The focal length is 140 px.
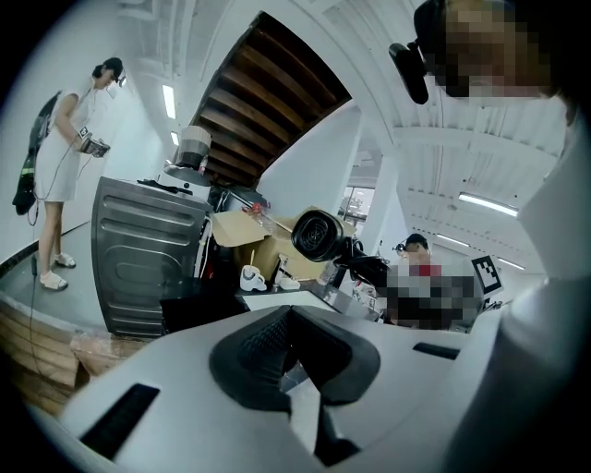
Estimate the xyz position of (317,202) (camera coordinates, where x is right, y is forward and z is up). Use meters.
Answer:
(0.240, 1.437, 0.347)

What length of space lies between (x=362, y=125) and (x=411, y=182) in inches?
84.24

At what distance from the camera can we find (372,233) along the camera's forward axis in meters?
1.752

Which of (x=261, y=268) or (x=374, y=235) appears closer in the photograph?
(x=261, y=268)

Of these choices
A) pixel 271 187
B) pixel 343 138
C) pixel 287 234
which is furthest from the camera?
pixel 271 187

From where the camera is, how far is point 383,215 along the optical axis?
168.8 centimetres

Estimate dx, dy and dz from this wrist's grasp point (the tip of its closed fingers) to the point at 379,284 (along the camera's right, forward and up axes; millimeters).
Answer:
(114, 65, -16)

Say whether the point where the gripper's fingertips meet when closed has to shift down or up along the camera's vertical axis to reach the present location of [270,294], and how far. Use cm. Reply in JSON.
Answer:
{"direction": "down", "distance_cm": 22.5}

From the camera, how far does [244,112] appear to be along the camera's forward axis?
1290mm

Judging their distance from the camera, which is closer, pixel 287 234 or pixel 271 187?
pixel 287 234

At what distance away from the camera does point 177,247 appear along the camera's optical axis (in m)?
0.522

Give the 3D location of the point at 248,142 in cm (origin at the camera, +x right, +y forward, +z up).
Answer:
(-67.0, 177.8, 137.1)

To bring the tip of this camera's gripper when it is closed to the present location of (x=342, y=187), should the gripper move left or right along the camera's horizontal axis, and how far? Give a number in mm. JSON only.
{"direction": "right", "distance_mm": 461}

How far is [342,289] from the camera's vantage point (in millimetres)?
1334

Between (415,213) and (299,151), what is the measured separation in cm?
434.8

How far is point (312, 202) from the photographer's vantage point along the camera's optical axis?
4.863ft

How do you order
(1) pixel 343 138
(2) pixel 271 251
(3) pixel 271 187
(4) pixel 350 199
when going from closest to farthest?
(2) pixel 271 251
(1) pixel 343 138
(3) pixel 271 187
(4) pixel 350 199

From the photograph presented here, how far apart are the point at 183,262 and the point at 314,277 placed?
0.823m

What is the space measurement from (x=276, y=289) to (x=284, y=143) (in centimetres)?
197.7

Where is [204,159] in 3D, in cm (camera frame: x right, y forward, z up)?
(-99.3, 127.2, 84.5)

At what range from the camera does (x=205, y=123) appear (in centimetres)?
134.2

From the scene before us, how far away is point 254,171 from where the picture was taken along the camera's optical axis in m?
2.301

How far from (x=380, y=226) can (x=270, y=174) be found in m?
1.948

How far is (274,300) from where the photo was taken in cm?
59.5

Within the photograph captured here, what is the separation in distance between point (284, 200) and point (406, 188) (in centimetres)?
302.3

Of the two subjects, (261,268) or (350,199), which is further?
(350,199)

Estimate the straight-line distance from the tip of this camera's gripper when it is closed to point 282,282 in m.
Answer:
0.660
